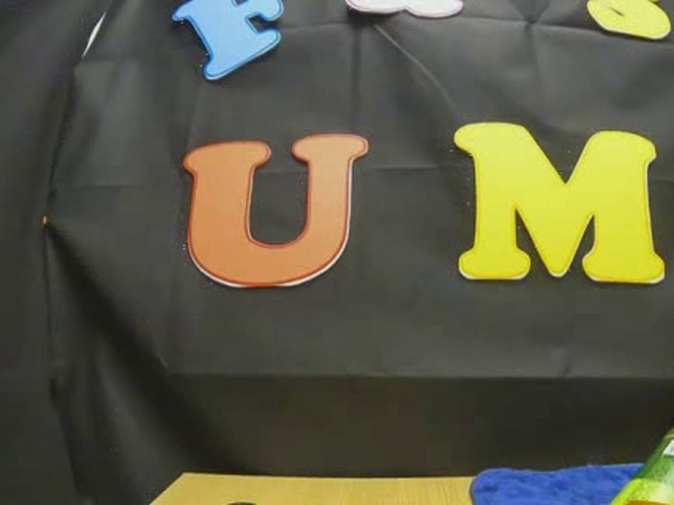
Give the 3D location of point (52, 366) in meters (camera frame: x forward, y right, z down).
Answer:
(0.756, -0.495, 0.189)

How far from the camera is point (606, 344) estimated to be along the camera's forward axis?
68.2cm

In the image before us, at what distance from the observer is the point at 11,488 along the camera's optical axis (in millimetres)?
602

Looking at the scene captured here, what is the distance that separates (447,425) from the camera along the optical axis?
69.1 centimetres

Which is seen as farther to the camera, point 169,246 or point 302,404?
point 169,246

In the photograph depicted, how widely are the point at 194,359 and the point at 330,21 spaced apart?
77.0cm

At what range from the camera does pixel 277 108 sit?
884 mm

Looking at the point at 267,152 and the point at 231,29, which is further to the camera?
the point at 231,29

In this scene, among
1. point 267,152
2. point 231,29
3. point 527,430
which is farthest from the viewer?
point 231,29

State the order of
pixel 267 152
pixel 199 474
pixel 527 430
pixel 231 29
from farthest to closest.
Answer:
pixel 231 29
pixel 267 152
pixel 199 474
pixel 527 430

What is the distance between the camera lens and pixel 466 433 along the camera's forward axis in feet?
2.247

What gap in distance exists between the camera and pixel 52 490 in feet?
2.192

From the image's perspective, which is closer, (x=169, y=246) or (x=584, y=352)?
(x=584, y=352)

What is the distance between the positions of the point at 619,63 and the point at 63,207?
1052 mm

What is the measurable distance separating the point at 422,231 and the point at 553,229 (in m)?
0.206

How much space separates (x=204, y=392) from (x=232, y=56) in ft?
2.390

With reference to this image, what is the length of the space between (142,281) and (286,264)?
0.801ft

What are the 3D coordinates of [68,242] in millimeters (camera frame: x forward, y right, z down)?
(812, -470, -50)

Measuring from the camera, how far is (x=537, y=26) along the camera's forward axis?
0.849m

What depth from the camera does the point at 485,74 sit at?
32.80 inches

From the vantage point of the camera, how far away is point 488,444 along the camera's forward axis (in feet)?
2.220

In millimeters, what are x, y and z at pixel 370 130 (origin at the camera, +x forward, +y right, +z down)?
(844, 52, -241)

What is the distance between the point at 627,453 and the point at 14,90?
1295 mm
